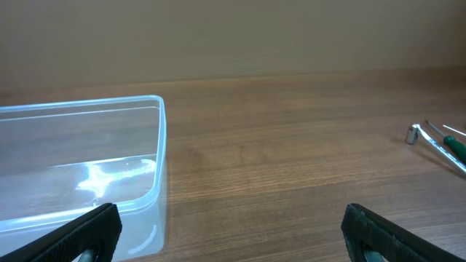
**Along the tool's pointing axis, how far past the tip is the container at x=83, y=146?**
236 mm.

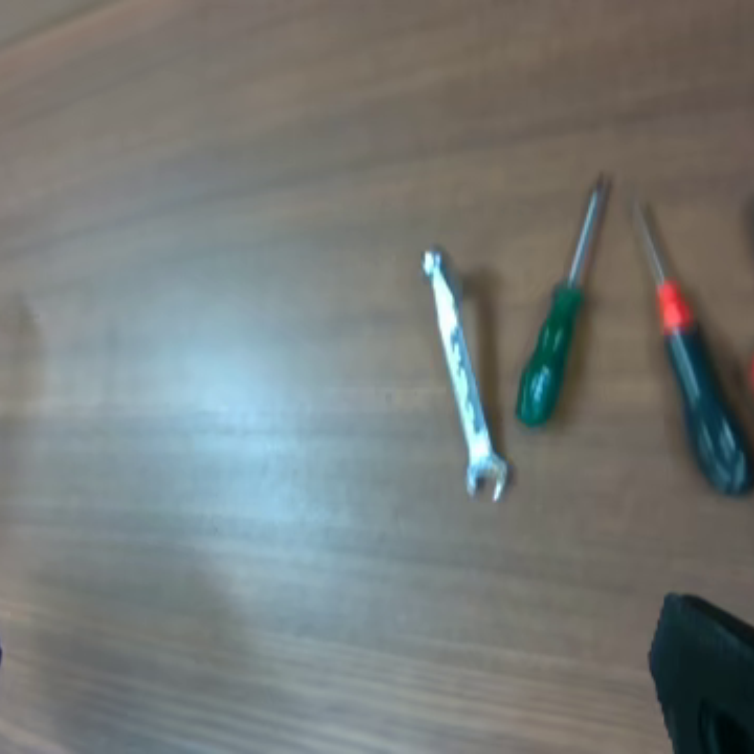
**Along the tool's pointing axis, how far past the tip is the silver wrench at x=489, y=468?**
217 mm.

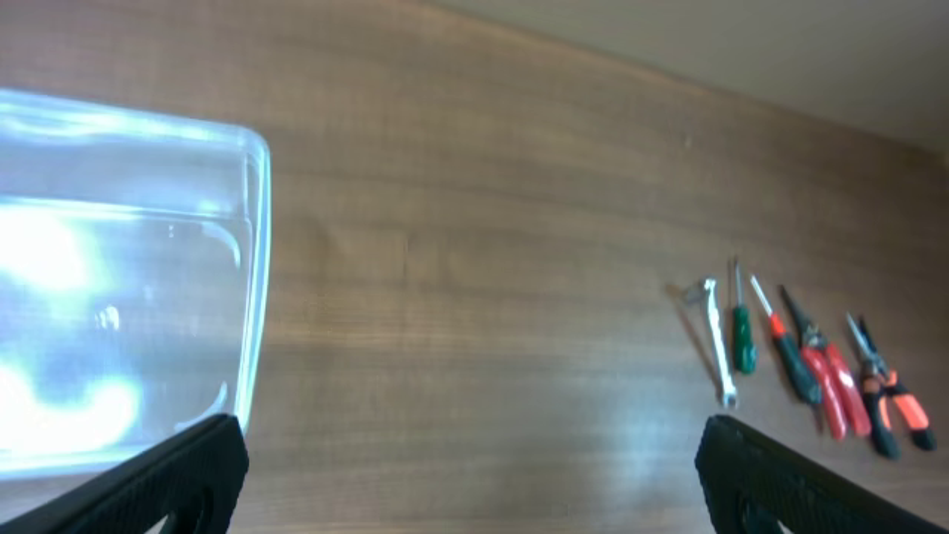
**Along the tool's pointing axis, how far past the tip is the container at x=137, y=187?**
266 mm.

